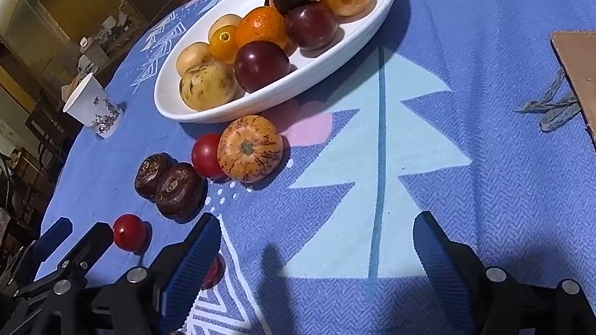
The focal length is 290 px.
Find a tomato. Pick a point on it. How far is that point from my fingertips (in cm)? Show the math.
Where the fingertips would meet: pixel (320, 219), depth ≈ 12.9 cm
Tomato: pixel (204, 160), depth ≈ 18.2 cm
Ahead = object depth − fingertip depth = 18.2 − 12.9 = 5.3 cm
Right of the fingertips ≈ -7.6 cm
Down from the fingertips ≈ -2.2 cm
Total distance = √(ahead² + right² + down²) = √(5.3² + (-7.6)² + (-2.2)²) = 9.5 cm
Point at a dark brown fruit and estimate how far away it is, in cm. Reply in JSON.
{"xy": [155, 165], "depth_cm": 20.8}
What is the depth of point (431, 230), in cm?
9.6
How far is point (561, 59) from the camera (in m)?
0.128
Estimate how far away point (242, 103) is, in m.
0.170
